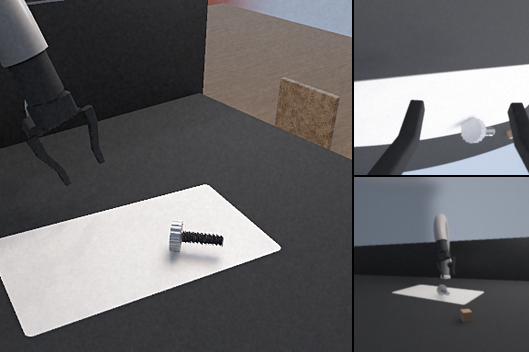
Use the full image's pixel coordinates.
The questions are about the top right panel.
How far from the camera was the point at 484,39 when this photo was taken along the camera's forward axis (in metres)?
0.153

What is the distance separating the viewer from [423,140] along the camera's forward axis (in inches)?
14.83

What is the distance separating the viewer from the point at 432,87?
0.643 feet

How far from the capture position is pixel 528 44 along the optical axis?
0.565 ft

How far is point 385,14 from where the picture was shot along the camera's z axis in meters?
0.108

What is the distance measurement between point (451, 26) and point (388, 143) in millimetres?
297

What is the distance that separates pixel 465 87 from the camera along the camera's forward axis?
0.704 ft

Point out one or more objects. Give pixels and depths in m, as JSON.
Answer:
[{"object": "bolt", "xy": [475, 130], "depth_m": 0.292}, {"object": "cube", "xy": [509, 133], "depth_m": 0.514}]

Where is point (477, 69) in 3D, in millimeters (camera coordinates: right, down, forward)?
(41, -21, 189)

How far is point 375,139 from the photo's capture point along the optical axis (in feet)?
0.999

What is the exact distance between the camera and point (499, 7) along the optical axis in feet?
0.405

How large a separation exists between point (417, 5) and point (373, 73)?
0.271 feet

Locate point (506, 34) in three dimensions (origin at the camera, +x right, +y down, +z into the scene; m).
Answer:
(0.065, -0.052, 0.152)
